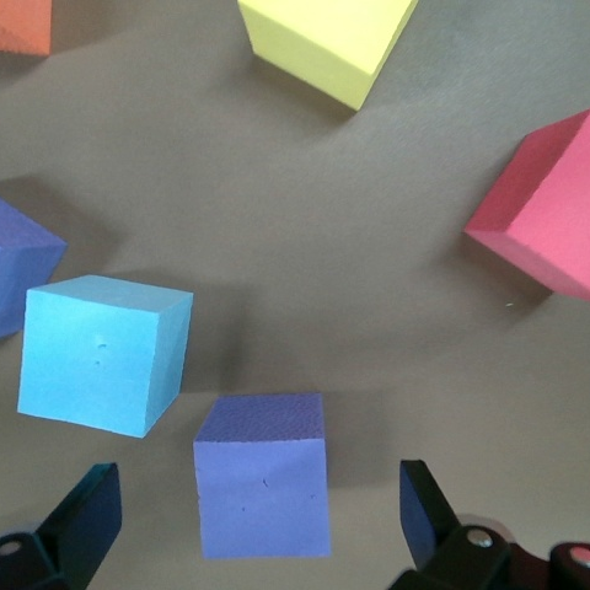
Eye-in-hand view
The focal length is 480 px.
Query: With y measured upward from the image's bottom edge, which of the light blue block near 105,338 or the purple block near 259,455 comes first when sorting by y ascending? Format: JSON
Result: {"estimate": "the purple block"}
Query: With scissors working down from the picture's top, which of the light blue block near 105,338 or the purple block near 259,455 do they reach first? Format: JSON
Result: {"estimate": "the light blue block"}
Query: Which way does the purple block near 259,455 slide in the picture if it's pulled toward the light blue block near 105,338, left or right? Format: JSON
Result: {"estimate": "left"}
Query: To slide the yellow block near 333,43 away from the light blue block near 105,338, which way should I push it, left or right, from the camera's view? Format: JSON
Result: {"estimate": "right"}
